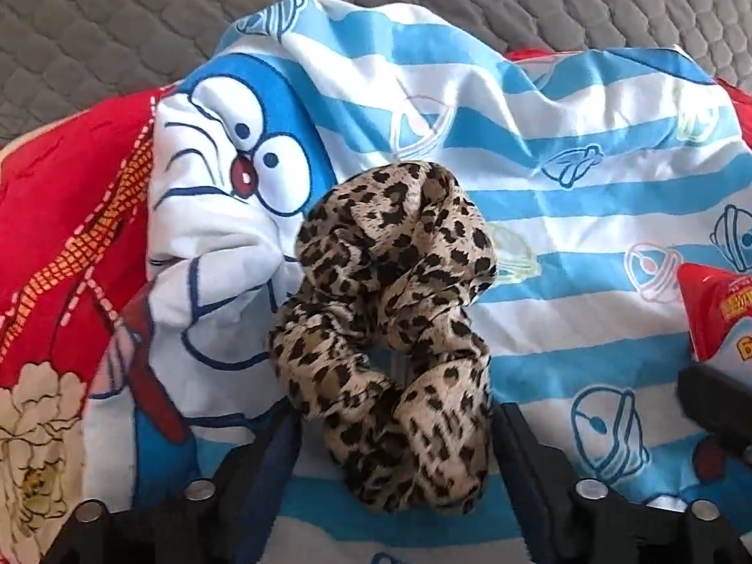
Question: Splitting the image down the middle, would the left piece hold less or more of the blue striped cloth located at column 607, row 171 than the right piece?
Answer: Less

Question: Which way should the gripper drift, left or right, to bump into the blue striped cloth located at column 607, row 171?
Answer: Right

